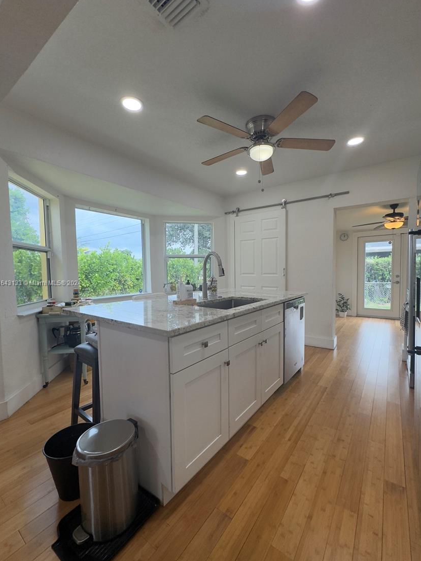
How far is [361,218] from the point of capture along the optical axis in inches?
196

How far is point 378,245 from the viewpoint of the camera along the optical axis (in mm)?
5790

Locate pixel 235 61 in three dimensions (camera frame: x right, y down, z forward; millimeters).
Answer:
(168, -1463, 1586)

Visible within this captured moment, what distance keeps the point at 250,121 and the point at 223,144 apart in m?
0.54

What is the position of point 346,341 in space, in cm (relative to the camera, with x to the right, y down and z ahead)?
(235, 106, 399)

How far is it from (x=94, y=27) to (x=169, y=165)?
6.10 ft

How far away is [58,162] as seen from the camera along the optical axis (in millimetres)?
2365

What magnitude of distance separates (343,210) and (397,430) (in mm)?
3648

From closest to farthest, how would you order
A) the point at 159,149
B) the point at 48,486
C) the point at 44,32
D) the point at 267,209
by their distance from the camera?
the point at 44,32 < the point at 48,486 < the point at 159,149 < the point at 267,209

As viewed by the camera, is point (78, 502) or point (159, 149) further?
point (159, 149)

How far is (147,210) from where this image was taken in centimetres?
404

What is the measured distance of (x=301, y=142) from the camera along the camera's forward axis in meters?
2.02

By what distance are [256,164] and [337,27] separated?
1.82 m

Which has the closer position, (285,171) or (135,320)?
(135,320)

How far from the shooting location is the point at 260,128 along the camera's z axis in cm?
216

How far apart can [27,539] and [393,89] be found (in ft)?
11.7

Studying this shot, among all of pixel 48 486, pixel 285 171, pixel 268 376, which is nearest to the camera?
pixel 48 486

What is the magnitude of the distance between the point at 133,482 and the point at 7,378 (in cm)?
165

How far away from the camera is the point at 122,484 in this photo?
1.10m

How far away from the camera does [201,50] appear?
1.51 meters

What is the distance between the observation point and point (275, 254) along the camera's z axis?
4070mm

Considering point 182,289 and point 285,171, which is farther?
point 285,171

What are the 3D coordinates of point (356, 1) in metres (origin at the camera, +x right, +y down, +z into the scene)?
(0.76, -1.45, 1.22)
